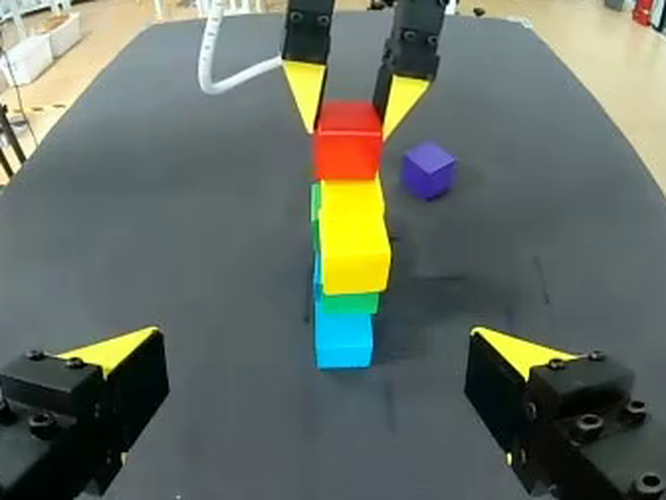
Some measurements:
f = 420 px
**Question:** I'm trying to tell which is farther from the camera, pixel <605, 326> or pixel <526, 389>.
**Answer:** Pixel <605, 326>.

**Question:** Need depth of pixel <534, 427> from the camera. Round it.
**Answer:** Approximately 3in.

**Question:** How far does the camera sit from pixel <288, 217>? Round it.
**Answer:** Approximately 12in.

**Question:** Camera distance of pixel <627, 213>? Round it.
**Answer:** Approximately 12in.

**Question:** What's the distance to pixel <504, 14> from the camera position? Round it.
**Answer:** Approximately 107in.

